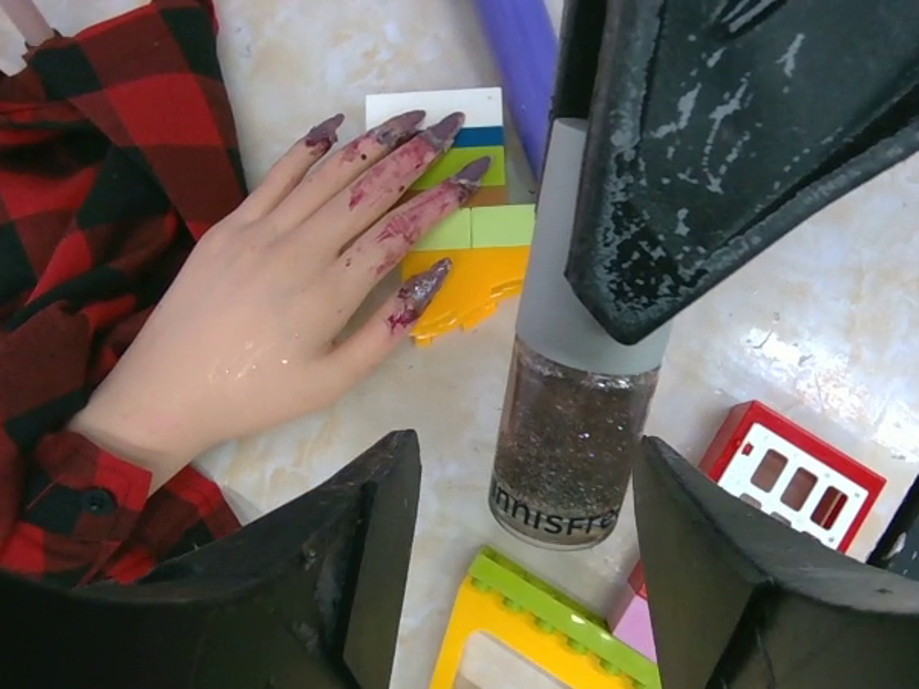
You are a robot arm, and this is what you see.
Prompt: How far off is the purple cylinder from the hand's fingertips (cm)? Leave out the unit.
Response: 23.9

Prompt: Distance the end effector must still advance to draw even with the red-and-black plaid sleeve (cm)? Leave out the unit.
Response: 17.0

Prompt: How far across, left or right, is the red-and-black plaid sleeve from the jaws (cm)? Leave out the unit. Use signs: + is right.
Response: -20.7

